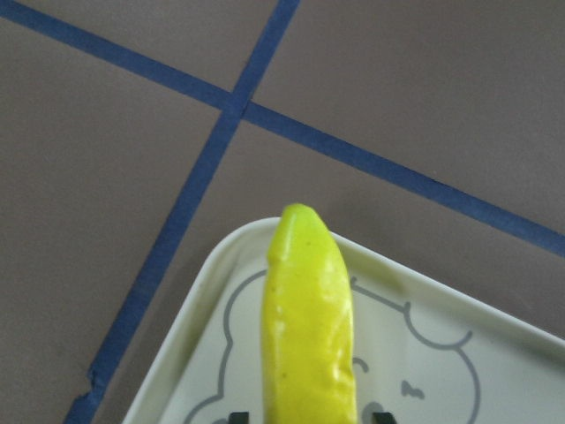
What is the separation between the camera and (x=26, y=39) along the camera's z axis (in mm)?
191

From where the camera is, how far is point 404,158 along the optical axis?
0.620 ft

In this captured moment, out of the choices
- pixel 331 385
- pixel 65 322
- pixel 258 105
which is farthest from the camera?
pixel 258 105

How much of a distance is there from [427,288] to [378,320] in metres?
0.025

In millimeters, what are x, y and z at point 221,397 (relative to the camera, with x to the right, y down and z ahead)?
(-25, 74, 166)

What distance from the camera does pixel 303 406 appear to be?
131 millimetres

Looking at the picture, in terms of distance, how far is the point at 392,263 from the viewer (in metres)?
0.173

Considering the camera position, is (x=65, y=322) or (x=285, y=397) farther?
(x=65, y=322)

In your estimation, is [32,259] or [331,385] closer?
[331,385]

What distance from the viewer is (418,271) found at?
0.588 feet

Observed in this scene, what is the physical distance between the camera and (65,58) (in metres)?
0.190

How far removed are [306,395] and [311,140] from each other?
109 mm

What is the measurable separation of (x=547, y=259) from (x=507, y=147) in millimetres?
54

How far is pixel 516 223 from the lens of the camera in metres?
0.186

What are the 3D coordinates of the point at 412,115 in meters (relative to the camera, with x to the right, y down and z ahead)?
(0.061, -0.046, 0.193)

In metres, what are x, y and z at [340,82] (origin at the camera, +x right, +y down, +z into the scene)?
(0.027, -0.062, 0.194)

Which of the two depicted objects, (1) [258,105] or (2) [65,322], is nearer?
(2) [65,322]

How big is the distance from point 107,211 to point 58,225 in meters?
0.021

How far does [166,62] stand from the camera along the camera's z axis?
0.631 feet

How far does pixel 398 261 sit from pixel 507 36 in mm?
126

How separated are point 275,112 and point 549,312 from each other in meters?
0.150

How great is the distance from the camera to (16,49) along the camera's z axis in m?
0.190

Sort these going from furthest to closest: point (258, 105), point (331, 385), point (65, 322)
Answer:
point (258, 105) > point (65, 322) > point (331, 385)
